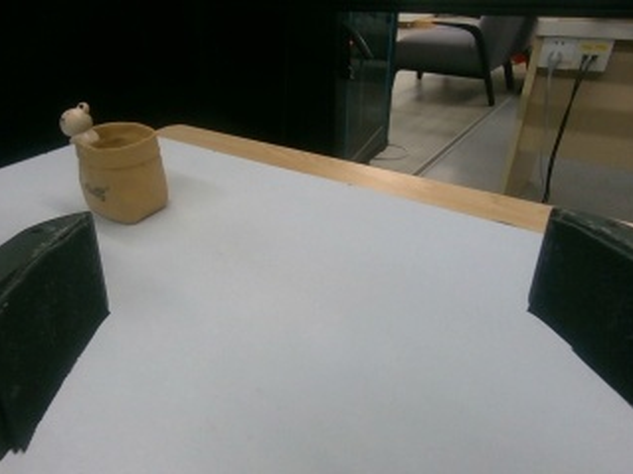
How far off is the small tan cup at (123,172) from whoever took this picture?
37.0 centimetres.
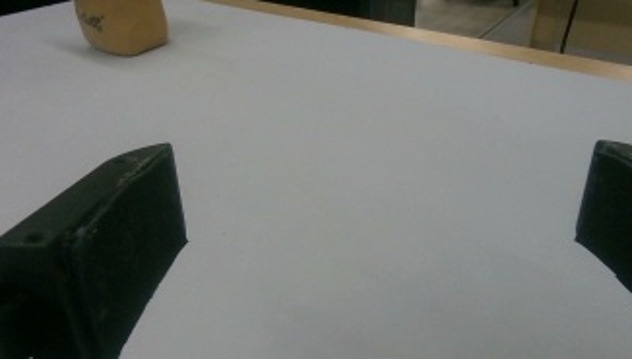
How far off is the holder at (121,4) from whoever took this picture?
39.8 centimetres.
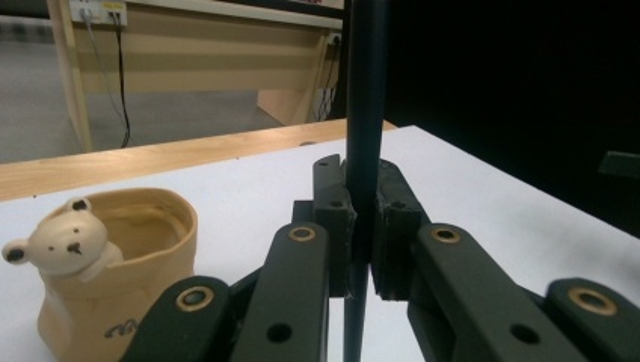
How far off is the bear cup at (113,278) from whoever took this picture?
15.5 centimetres.
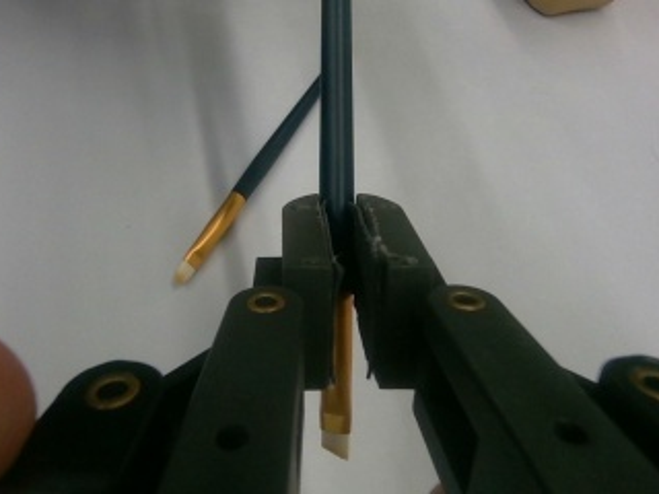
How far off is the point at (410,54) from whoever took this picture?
24.0 centimetres.
